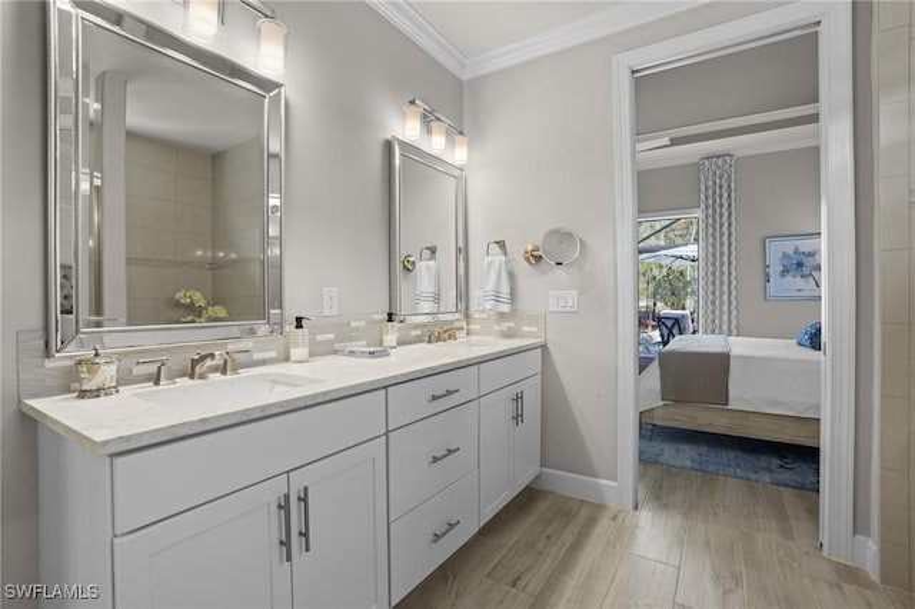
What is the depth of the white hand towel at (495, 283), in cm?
266.6
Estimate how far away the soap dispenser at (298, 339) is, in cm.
174.1
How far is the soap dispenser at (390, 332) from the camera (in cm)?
223.4
